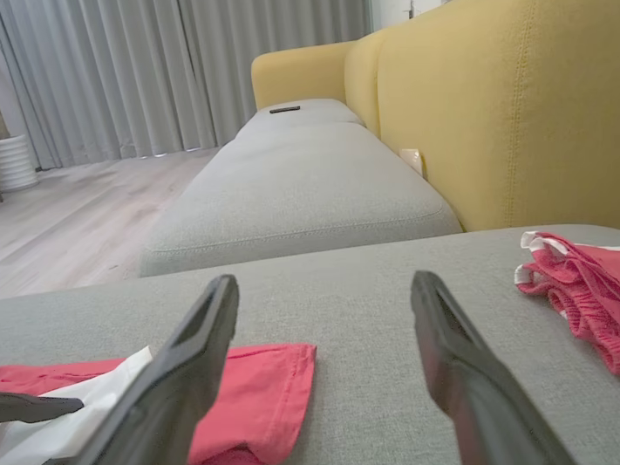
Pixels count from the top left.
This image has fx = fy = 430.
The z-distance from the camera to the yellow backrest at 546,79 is 0.6 m.
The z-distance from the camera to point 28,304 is 0.5 m.
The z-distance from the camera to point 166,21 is 3.5 m.
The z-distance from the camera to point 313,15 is 3.6 m.
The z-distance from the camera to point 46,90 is 3.7 m.
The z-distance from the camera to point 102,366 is 0.3 m.
